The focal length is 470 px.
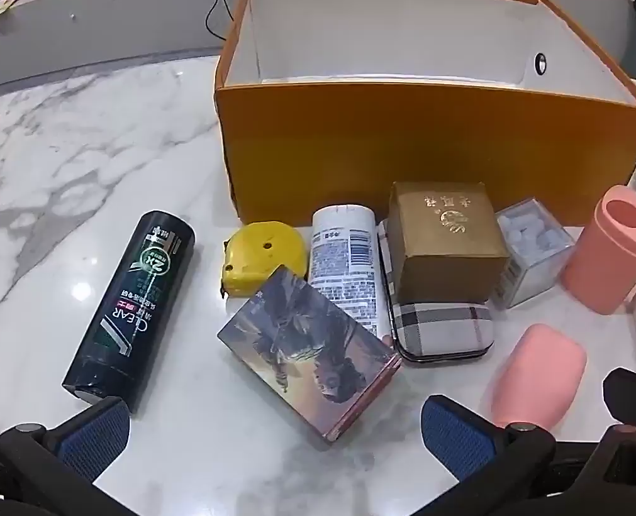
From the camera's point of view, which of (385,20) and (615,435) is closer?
(615,435)

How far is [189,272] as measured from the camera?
0.31 meters

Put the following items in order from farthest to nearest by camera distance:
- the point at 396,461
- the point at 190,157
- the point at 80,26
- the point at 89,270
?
the point at 80,26 > the point at 190,157 > the point at 89,270 > the point at 396,461

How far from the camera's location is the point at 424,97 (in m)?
0.25

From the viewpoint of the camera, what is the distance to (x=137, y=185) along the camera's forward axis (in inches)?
14.48

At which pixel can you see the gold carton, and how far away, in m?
(446, 241), 0.239 m

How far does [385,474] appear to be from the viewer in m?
0.22

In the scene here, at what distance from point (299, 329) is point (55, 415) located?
160mm

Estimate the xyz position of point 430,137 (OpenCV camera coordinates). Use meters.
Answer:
(0.067, -0.072, 0.267)

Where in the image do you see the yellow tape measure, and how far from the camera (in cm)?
(264, 259), 28.9 cm

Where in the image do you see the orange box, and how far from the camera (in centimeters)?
[437, 134], 26.5 centimeters

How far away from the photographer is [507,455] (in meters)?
0.08

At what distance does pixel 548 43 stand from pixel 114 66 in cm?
136.5

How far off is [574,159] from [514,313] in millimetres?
109

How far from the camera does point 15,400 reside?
247 millimetres

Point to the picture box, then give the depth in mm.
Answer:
(308, 354), 238 mm

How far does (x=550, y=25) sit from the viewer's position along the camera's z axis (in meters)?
0.37

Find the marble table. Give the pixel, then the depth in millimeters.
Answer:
[22, 171], 394 millimeters

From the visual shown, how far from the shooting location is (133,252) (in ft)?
0.91

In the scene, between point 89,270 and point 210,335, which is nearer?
point 210,335

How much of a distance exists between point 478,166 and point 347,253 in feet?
0.33

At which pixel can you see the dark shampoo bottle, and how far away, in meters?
(132,310), 0.255 meters

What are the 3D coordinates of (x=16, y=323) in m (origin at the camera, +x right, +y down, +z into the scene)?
(-0.215, 0.045, 0.283)
